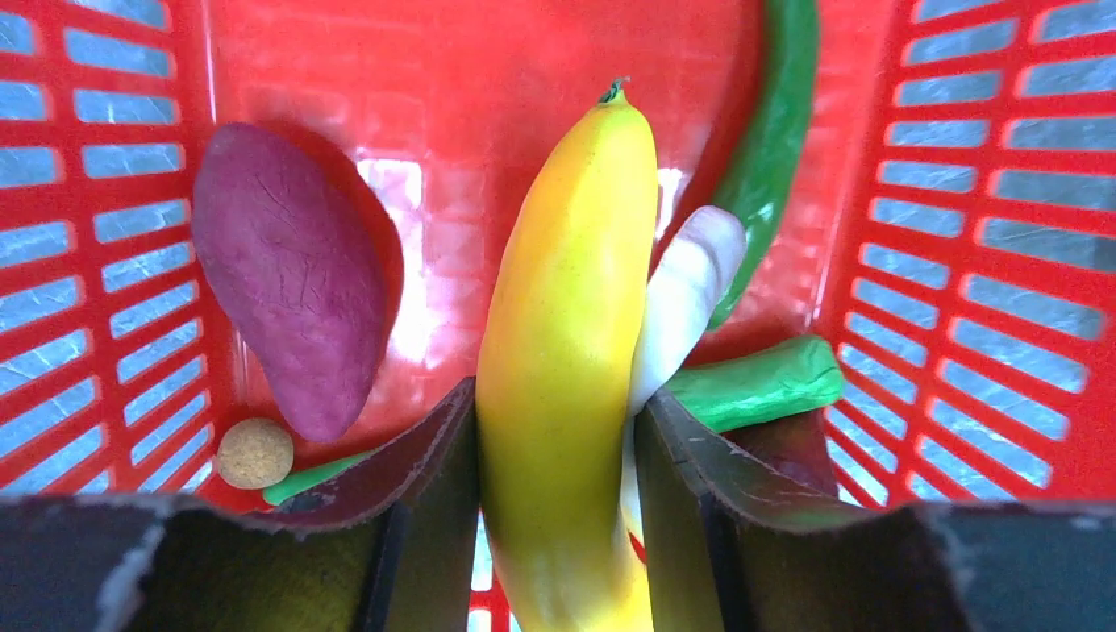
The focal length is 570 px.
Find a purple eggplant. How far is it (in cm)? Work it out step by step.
Pixel: (292, 270)
Edges: (216, 133), (366, 396)
Size in pixels = √((366 - 216)² + (396 - 133)²) = 303 px
True size ≈ 10.1 cm
Distance = focal length × true size / size in pixels = 570 × 10.1 / 303 = 19.0 cm
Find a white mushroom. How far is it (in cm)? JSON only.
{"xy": [684, 296], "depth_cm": 13.1}
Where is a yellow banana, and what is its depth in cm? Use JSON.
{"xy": [566, 329], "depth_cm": 11.4}
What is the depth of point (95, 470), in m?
0.164
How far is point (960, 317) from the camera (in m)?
0.196
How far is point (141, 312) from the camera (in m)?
0.182
